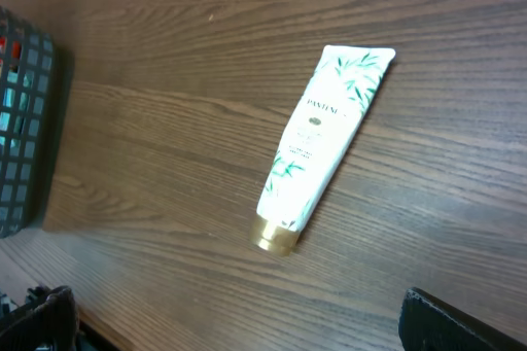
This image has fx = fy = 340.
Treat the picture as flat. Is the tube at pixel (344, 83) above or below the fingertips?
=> above
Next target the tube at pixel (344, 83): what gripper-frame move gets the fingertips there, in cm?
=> right: 9.9 cm, up: 2.7 cm, forward: 25.3 cm
